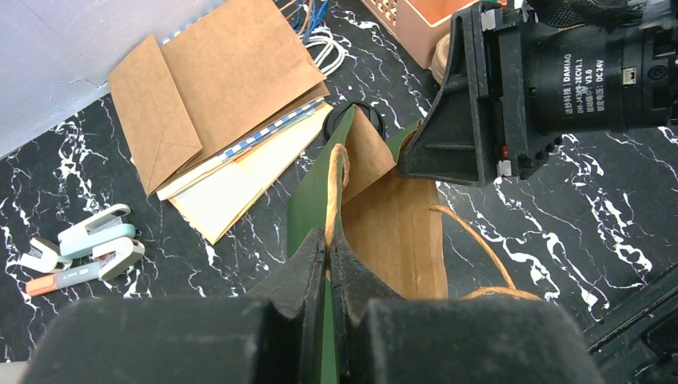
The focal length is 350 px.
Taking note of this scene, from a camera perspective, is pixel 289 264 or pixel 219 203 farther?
pixel 219 203

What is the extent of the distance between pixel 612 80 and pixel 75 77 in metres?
0.70

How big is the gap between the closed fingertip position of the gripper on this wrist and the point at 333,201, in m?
0.02

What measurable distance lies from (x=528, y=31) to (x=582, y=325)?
0.38 m

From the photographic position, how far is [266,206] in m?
0.50

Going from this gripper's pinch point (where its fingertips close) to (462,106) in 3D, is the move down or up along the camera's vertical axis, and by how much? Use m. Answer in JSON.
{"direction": "up", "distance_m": 0.070}

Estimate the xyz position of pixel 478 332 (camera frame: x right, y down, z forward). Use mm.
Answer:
(13, 12, 31)

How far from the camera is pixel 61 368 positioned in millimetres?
29

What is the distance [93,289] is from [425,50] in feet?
1.93

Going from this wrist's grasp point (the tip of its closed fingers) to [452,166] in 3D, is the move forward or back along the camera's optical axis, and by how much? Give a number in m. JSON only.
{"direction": "forward", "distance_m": 0.078}

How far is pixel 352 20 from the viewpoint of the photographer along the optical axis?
0.57m

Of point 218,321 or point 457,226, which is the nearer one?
point 218,321

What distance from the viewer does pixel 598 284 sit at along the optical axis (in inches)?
16.28

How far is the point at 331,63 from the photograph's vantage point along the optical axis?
54.9 cm

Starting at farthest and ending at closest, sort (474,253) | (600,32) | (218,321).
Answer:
(474,253), (600,32), (218,321)

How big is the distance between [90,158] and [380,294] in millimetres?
635

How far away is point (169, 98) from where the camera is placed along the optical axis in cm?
51.4

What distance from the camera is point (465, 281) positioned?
43.4 centimetres

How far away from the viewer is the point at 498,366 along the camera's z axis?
0.03 metres

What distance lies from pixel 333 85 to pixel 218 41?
7.90 inches

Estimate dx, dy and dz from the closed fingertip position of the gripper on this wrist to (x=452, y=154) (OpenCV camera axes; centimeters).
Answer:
(8.0, -4.4, 7.6)

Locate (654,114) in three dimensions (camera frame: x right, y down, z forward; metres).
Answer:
(0.147, -0.037, 0.156)

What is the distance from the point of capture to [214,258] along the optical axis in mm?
484

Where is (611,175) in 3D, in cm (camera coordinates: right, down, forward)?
(36.6, -2.6, 44.8)

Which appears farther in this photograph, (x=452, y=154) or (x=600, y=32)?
(x=452, y=154)

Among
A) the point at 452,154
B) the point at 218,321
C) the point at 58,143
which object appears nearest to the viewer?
the point at 218,321

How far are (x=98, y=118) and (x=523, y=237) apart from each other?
68.2cm
